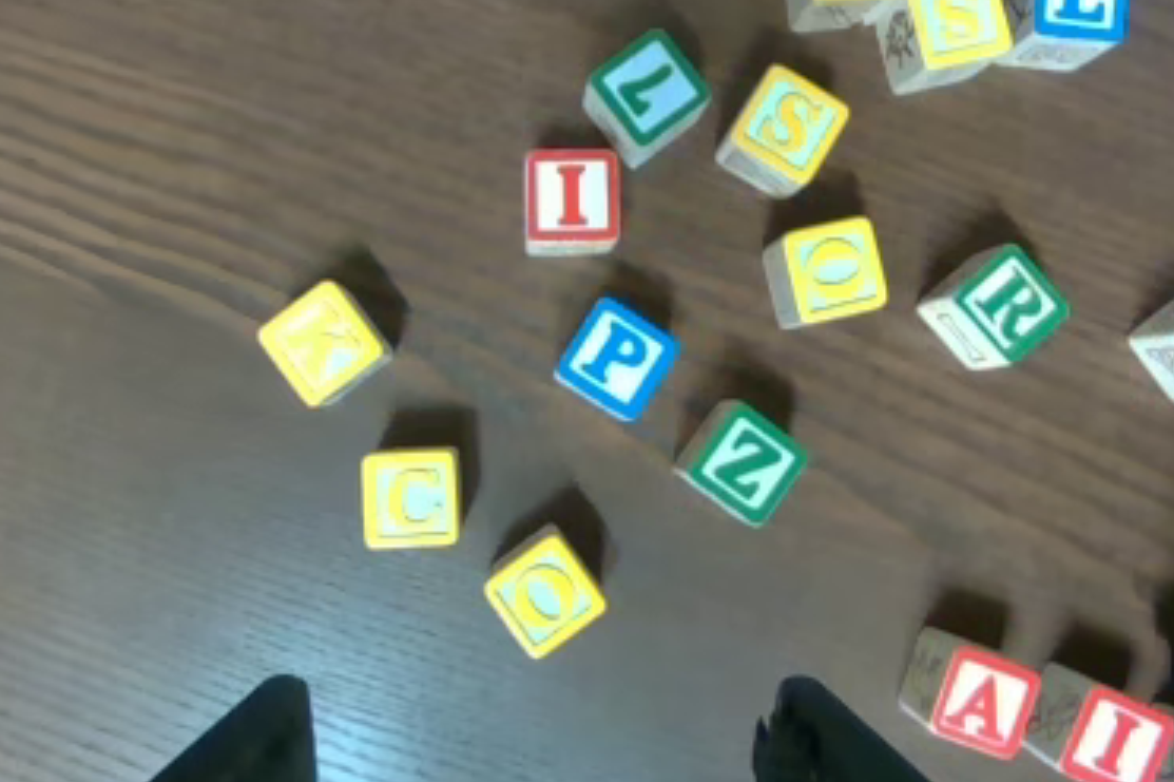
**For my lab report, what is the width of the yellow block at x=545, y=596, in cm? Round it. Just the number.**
3

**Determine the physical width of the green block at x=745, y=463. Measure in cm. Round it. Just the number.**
3

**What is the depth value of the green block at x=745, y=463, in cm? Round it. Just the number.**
33

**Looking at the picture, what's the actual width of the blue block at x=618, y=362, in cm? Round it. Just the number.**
3

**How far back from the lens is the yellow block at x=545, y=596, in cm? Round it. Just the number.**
33

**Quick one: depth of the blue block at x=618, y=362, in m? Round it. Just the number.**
0.33

